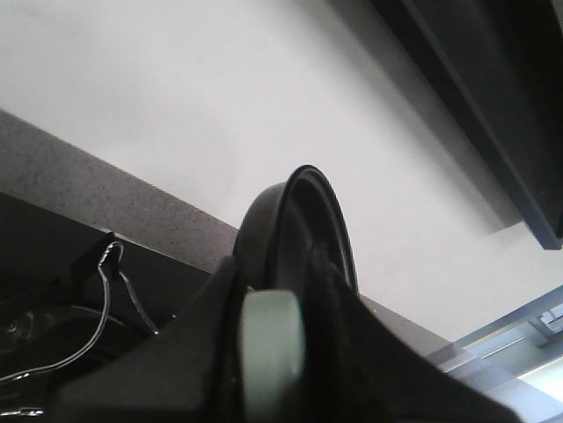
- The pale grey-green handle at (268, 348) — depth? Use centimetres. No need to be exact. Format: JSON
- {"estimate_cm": 8}
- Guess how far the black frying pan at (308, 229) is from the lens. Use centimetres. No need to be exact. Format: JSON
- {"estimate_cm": 25}
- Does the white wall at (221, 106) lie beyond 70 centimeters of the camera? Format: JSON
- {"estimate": false}
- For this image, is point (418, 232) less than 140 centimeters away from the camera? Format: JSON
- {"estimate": true}
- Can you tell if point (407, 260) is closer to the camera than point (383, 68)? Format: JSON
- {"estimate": false}
